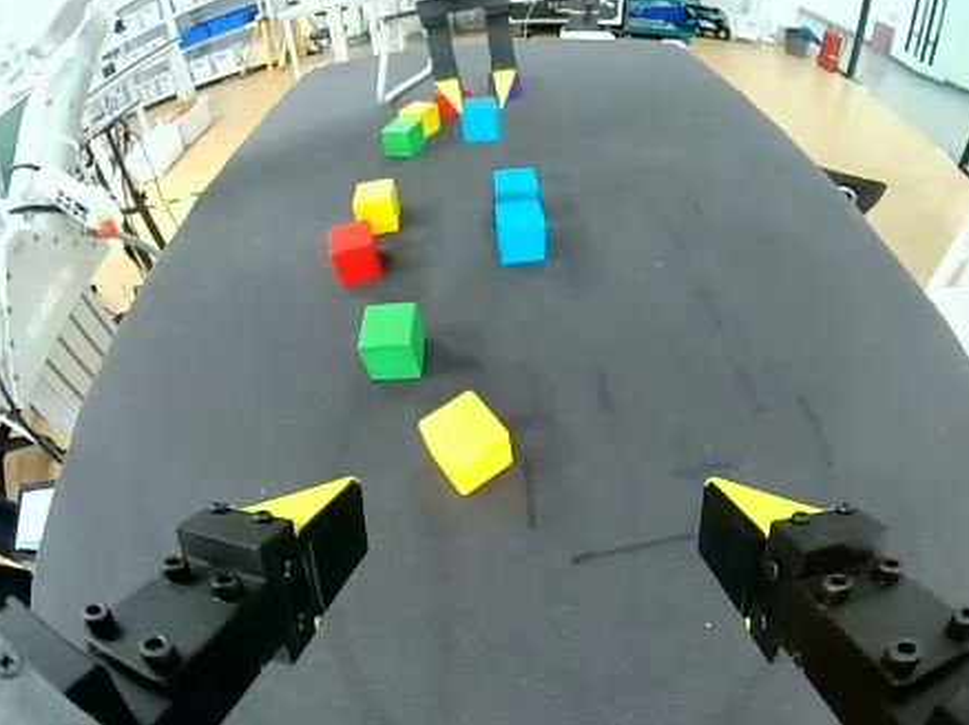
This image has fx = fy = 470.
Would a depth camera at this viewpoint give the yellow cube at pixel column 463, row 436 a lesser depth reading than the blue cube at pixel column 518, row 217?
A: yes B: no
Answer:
A
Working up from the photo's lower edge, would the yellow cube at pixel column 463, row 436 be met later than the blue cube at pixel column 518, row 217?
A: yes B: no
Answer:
B
